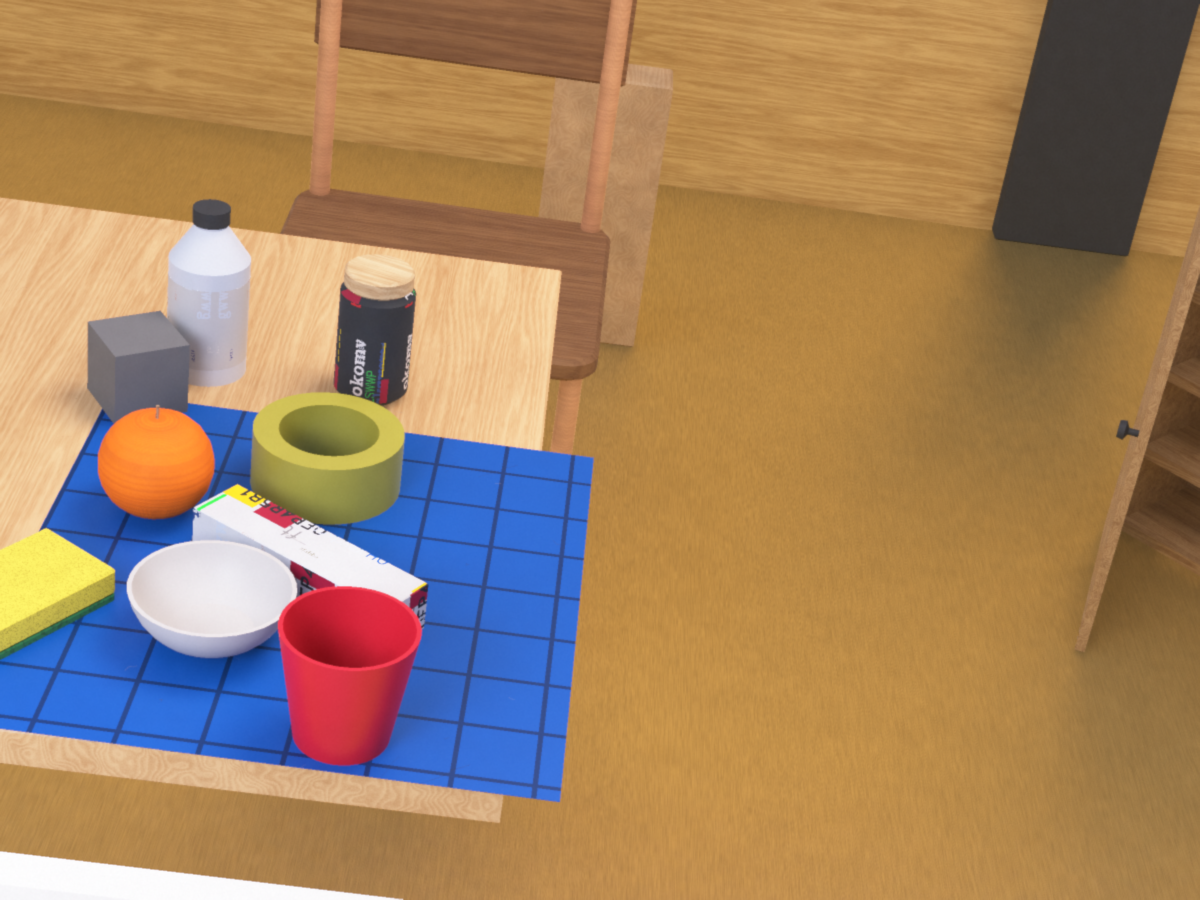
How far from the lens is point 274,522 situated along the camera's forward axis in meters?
1.483

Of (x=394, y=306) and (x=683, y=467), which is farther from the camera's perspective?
(x=683, y=467)

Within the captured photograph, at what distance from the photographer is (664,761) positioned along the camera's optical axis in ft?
8.726

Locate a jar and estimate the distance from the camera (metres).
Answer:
(375,328), 1.675 metres

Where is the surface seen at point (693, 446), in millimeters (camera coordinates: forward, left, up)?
(3354, -150, 6)

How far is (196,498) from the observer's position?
152.0 cm

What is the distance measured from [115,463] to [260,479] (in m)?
0.117

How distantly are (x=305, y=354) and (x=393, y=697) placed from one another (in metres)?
0.541

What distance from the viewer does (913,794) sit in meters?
2.667

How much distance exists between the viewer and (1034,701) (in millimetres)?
2874

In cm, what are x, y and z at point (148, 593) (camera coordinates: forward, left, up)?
(142.2, 30.7, -9.8)

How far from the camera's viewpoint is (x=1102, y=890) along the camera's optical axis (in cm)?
255.4

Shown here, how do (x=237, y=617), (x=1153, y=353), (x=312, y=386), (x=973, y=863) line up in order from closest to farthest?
(x=237, y=617)
(x=312, y=386)
(x=973, y=863)
(x=1153, y=353)

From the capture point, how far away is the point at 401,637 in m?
1.340

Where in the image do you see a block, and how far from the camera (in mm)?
(137, 364), 1625 mm

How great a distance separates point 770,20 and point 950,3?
347 mm

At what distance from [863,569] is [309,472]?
1.690m

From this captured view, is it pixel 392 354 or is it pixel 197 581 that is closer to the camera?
pixel 197 581

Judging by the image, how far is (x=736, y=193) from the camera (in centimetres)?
424.8
